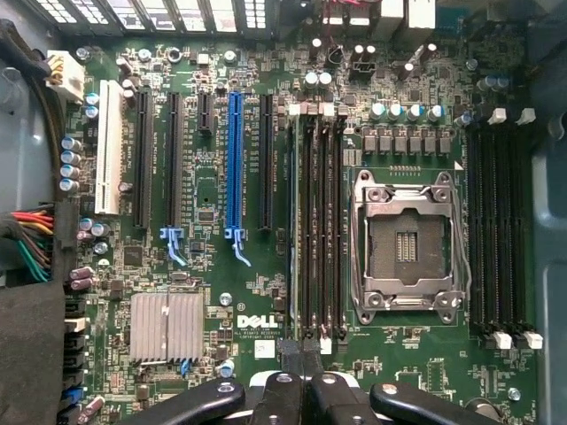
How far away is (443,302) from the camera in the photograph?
0.757 ft

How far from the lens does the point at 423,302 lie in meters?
0.231

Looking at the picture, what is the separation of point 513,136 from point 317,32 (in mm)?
155

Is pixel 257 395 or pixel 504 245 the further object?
pixel 504 245

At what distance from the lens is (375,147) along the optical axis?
0.782ft

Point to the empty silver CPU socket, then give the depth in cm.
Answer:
(409, 244), 23.7 cm

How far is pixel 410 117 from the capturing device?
23.9 centimetres

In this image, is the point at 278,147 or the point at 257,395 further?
the point at 278,147

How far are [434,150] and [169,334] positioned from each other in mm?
212

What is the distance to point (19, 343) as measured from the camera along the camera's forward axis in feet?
0.549

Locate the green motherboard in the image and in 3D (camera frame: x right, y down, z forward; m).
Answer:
(221,266), at (-0.040, 0.033, 0.232)

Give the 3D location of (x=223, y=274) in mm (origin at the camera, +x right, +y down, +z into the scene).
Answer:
(-39, 39, 232)

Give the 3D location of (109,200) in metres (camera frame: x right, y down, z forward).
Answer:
(-0.109, -0.010, 0.218)

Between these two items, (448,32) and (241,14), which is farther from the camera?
(448,32)

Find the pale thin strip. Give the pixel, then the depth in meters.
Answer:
(293, 230), 0.229 meters

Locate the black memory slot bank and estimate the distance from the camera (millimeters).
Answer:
[320, 227], 234 millimeters

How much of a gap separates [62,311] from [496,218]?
0.284m

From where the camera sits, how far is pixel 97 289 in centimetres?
22.8

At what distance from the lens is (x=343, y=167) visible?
9.32 inches

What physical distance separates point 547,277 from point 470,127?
0.370ft

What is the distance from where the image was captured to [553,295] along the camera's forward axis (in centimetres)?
22.6
